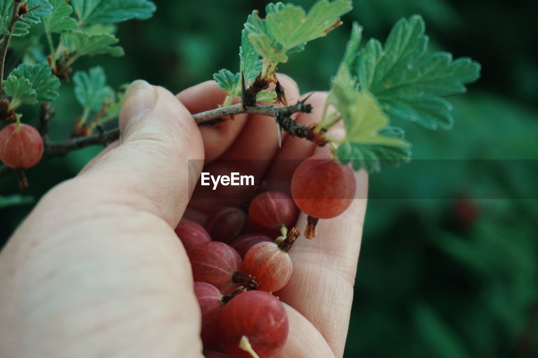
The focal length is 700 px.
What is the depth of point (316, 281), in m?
0.239
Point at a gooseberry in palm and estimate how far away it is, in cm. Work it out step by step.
Location: (219, 266)
Opposite edges: (190, 249), (254, 287)
Apparent size = √((254 − 190)² + (287 − 249)²) = 74 px
Physical size ≈ 2.1 cm
Distance from the camera = focal length × physical size / apparent size = 700 × 2.1 / 74 = 19.9 cm
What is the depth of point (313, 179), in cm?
17.9
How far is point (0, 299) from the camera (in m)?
0.171
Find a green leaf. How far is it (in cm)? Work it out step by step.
Location: (413, 75)
Opposite edges: (365, 46), (462, 92)
Apparent size = √((462 − 365)² + (92 − 46)²) = 107 px
Physical size ≈ 2.6 cm
Distance from the camera = focal length × physical size / apparent size = 700 × 2.6 / 107 = 17.0 cm
